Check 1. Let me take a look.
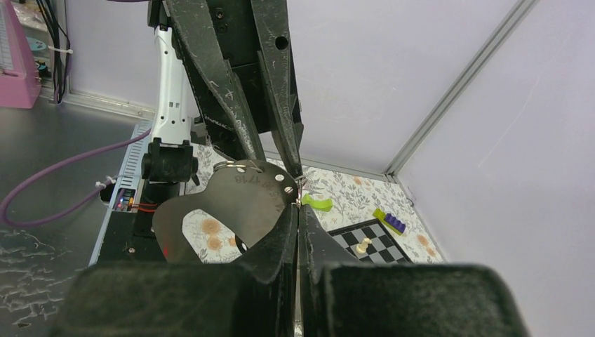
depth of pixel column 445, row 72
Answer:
35.1 inches
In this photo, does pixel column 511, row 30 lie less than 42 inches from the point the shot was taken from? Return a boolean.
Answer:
true
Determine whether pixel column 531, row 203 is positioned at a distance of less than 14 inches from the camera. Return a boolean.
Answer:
false
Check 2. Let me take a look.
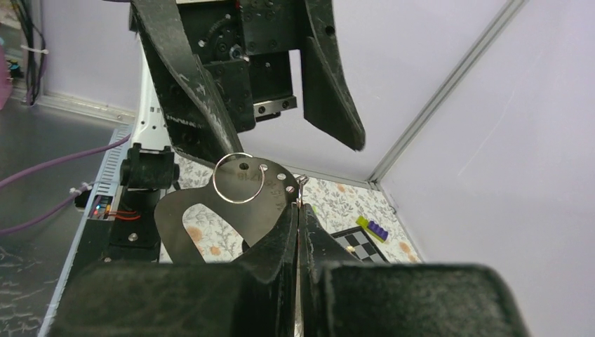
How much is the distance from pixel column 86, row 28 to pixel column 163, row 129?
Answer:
13.7 inches
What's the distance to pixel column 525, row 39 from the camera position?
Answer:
29.5 inches
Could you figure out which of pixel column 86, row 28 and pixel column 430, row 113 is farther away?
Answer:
pixel column 430, row 113
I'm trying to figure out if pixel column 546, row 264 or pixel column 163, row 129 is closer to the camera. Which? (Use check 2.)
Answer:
pixel column 163, row 129
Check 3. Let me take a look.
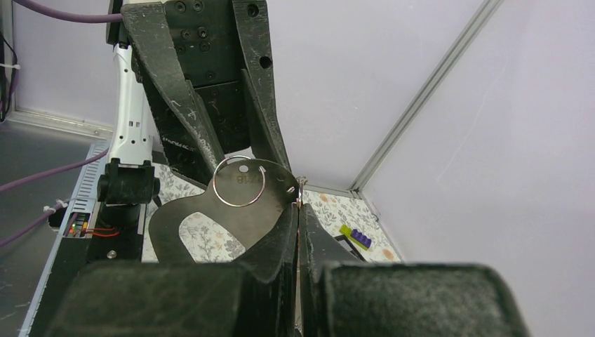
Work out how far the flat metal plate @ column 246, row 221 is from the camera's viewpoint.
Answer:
5.9 inches
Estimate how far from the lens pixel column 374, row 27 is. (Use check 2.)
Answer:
30.1 inches
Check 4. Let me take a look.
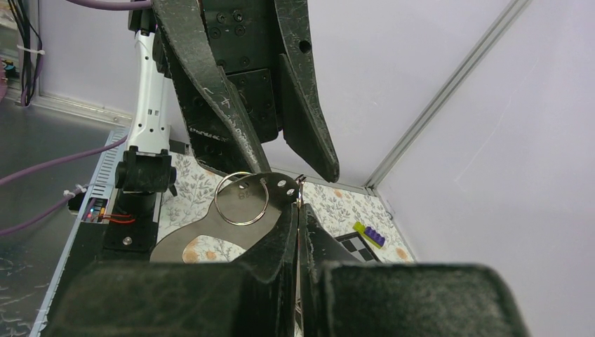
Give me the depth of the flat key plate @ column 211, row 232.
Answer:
5.6 inches
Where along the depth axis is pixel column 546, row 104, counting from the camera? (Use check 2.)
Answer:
27.1 inches
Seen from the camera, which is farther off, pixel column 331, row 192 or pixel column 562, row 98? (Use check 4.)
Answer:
pixel column 331, row 192
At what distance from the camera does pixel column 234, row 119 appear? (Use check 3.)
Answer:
8.2 inches
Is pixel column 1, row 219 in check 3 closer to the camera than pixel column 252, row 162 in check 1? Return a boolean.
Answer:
false
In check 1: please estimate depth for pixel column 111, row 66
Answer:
27.9 inches
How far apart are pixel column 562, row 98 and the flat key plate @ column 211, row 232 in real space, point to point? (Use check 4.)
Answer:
32.8 inches
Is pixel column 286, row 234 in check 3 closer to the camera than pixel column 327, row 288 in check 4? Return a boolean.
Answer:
false
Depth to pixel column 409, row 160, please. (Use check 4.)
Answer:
40.1 inches
